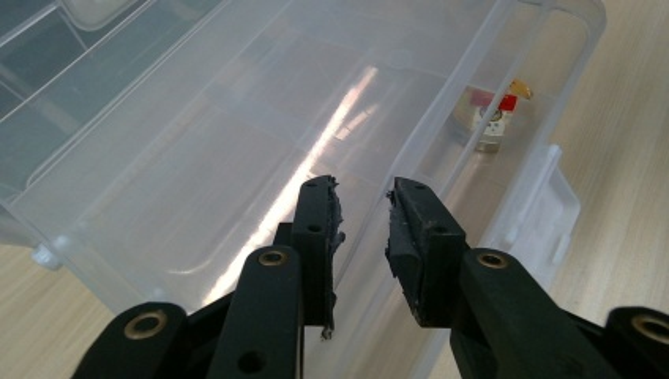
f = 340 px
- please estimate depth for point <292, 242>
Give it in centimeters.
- 7.9 centimetres
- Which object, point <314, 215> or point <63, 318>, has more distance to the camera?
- Point <63, 318>
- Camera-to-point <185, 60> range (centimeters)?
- 32.3 centimetres
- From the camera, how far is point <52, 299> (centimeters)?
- 29.8 centimetres
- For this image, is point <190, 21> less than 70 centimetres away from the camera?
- Yes
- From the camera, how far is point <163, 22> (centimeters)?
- 32.2 centimetres
